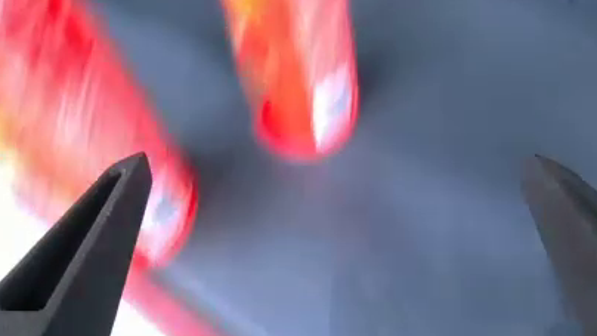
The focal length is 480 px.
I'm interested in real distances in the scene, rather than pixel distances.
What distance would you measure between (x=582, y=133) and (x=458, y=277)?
0.109m

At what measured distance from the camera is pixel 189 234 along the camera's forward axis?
25.4 centimetres

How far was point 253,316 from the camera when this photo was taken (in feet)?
0.733

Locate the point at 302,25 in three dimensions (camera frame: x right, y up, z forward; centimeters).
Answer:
(0.2, 5.9, 20.8)

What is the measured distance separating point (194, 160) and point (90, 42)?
4.92 inches

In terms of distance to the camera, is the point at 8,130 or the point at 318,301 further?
the point at 318,301

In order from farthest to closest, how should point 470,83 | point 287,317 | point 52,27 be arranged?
point 470,83, point 287,317, point 52,27

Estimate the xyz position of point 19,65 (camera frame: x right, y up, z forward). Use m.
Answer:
(-0.083, 0.030, 0.147)

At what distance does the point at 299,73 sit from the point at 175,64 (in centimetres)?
13.6

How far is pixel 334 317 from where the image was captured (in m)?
0.219

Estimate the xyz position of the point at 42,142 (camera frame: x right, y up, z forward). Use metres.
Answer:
(-0.088, 0.008, 0.169)

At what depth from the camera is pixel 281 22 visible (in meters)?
0.204

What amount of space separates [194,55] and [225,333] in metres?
0.193

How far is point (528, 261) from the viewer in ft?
0.730

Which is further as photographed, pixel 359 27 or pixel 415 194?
pixel 359 27

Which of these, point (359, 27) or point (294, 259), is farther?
point (359, 27)

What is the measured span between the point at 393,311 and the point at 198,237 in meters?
0.104

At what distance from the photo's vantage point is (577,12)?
31.0 centimetres

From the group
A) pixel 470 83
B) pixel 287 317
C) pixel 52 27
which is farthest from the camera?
pixel 470 83

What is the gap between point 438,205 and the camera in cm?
24.5

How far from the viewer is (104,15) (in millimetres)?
374

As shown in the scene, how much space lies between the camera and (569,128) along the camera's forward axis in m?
0.262

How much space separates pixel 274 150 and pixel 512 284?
0.140 meters
